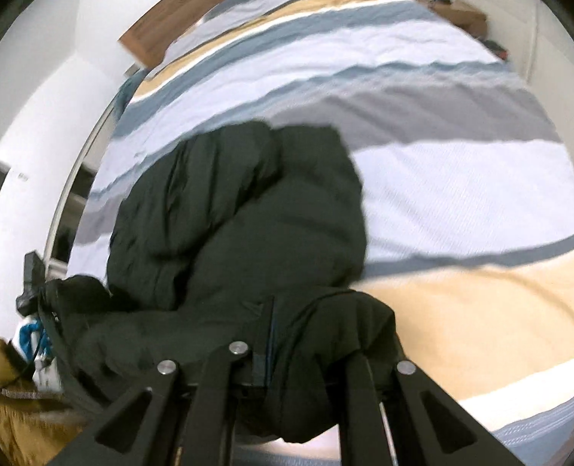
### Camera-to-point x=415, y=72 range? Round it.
Roughly 33 cm from the viewpoint.

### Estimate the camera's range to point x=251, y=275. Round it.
24 cm, roughly.

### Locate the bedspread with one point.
x=461, y=183

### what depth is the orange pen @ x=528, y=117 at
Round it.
I can't spot any orange pen.

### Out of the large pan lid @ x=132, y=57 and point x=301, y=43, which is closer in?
I can't answer that: there isn't a large pan lid in the photo.

